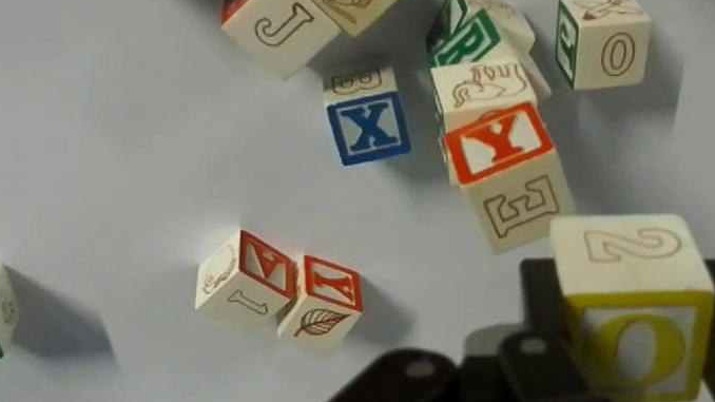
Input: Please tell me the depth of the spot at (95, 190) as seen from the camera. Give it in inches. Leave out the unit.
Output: 14.0
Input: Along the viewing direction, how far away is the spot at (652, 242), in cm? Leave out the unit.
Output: 15.2
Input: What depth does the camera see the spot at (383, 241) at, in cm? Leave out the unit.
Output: 38.3
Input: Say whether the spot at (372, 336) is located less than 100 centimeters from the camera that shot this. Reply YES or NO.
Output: YES
